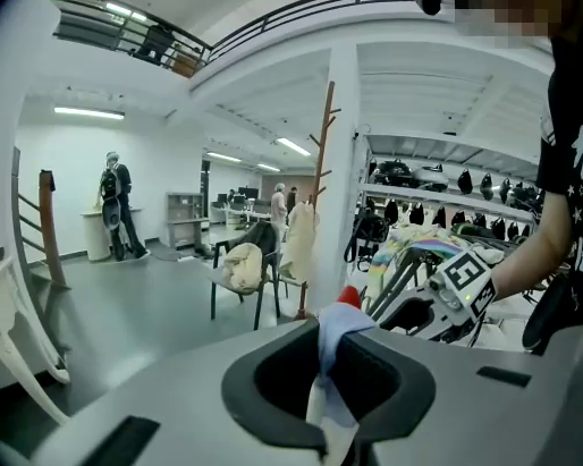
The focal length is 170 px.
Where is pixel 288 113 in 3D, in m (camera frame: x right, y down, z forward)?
(-0.106, -2.152, 2.772)

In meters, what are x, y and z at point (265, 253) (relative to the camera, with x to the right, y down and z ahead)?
(-0.189, 0.150, 1.269)

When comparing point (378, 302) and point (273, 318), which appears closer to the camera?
point (378, 302)

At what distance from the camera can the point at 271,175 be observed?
16.440 ft

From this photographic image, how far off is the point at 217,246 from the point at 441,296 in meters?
1.36

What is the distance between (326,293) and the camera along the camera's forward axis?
4.400 feet

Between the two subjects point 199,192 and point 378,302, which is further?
point 199,192

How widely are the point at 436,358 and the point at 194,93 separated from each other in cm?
328.3

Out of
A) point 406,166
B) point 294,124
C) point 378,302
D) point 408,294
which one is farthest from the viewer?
point 294,124

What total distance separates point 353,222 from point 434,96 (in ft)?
7.21

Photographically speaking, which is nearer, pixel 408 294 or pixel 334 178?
pixel 408 294

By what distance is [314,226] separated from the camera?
999 mm

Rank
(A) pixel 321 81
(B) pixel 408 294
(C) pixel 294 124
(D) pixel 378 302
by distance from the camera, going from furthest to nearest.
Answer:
1. (C) pixel 294 124
2. (A) pixel 321 81
3. (D) pixel 378 302
4. (B) pixel 408 294

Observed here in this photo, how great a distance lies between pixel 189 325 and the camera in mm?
1162

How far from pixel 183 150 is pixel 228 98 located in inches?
64.46

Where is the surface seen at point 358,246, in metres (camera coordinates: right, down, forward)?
(0.519, 0.107, 1.256)

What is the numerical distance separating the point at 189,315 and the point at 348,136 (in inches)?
73.37

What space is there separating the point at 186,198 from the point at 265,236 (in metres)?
3.15

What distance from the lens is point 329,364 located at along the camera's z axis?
8.7cm

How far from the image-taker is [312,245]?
1.00m

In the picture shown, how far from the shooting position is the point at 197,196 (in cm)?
374.3

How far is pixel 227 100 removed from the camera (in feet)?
7.85

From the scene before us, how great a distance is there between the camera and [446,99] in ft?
4.46
